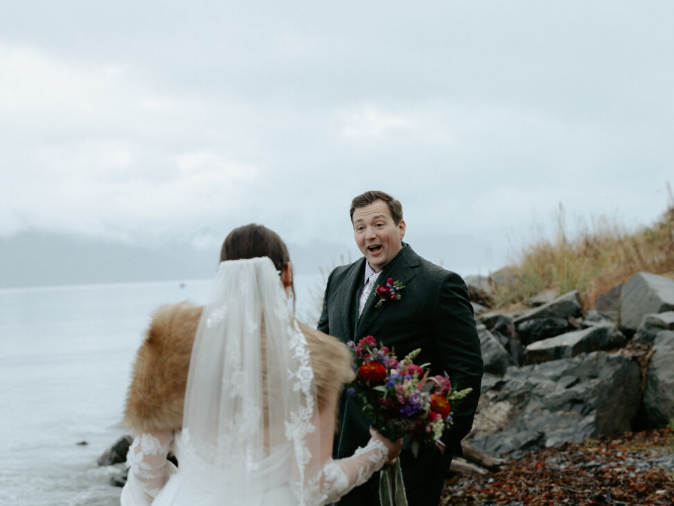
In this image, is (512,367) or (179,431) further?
(512,367)

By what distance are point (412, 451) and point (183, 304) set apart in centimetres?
140

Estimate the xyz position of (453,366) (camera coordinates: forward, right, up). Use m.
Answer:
(3.86, 0.66, -0.65)

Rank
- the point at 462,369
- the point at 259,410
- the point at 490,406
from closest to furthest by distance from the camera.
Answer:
the point at 259,410, the point at 462,369, the point at 490,406

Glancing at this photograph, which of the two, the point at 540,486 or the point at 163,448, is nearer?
the point at 163,448

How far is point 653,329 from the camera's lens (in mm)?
9181

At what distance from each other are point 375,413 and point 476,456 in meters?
4.82

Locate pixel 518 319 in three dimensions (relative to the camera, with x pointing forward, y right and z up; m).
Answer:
(11.86, 3.18, -1.17)

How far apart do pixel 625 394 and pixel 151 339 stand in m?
7.08

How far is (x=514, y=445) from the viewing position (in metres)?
7.98

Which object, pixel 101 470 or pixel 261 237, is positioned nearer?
pixel 261 237

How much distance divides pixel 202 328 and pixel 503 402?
6769 mm

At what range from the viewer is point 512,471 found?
7.15 metres

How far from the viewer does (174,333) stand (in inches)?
108

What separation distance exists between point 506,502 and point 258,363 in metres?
4.42

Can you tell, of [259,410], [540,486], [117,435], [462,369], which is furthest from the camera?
[117,435]

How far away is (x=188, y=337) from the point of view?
2749mm

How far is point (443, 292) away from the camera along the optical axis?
402 cm

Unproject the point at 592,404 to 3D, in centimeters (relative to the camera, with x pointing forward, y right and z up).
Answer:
(806, 305, -181)

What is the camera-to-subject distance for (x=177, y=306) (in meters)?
2.87

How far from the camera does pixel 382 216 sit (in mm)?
4228

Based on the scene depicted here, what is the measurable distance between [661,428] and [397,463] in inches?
233

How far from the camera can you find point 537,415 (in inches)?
327
